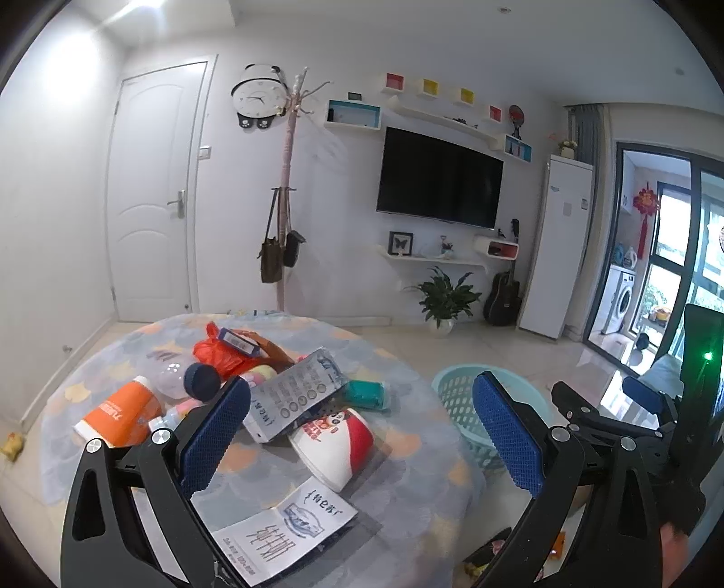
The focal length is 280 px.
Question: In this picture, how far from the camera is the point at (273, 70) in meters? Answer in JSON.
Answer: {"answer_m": 1.35}

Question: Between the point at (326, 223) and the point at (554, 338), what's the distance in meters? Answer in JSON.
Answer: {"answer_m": 2.28}

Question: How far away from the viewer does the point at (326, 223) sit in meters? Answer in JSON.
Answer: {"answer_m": 1.87}

